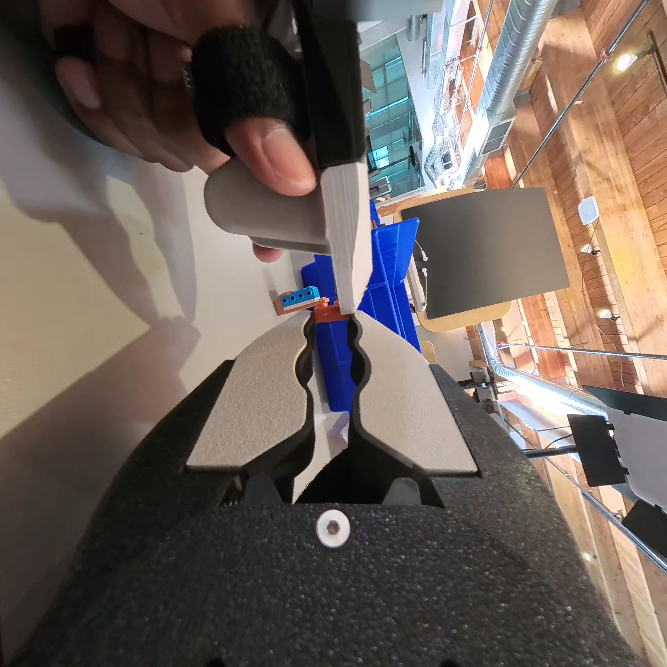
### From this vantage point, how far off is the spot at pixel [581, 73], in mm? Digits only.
2901

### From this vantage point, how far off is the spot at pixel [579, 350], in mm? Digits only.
3455

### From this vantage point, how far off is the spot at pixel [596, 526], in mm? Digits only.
4528

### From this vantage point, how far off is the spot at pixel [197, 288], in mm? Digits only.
166

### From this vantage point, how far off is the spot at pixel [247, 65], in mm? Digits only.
79

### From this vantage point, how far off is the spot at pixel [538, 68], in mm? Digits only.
3778

